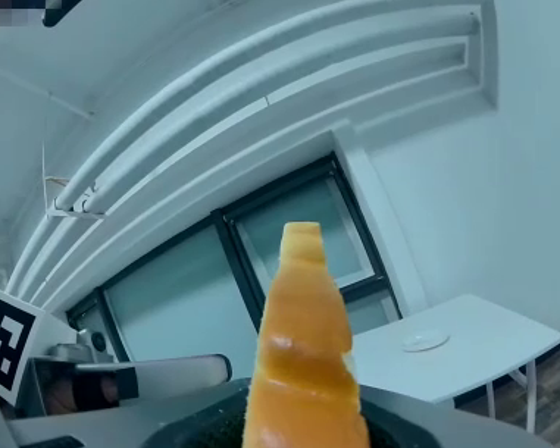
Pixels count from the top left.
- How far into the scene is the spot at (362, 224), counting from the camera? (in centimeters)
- 131.9 centimeters.
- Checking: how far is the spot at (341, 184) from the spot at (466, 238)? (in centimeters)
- 78.0 centimeters.
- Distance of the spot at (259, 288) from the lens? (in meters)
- 1.471 meters.
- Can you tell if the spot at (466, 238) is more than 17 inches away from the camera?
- Yep.
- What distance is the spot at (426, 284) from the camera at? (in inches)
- 37.2 inches.
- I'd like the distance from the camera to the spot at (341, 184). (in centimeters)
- 138.3 centimeters.
